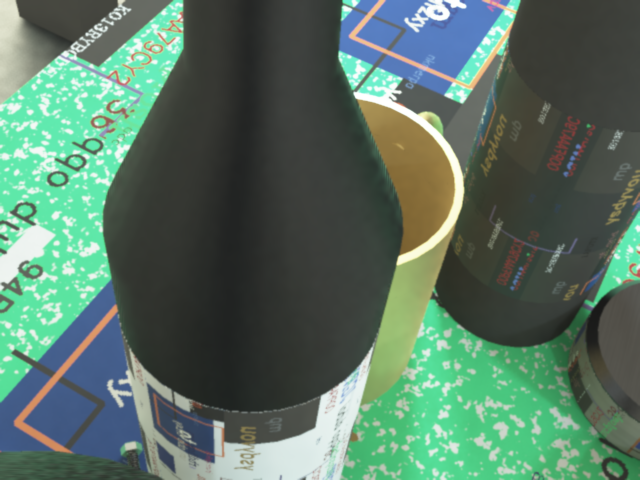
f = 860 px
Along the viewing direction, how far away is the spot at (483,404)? 0.399m.
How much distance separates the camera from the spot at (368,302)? 0.205m.
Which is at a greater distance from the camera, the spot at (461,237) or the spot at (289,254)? The spot at (461,237).
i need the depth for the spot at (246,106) 0.167m.
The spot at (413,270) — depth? 0.313m.
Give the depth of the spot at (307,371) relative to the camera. 0.212m.
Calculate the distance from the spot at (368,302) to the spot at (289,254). 0.029m.
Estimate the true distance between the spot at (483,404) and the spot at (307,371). 0.207m.
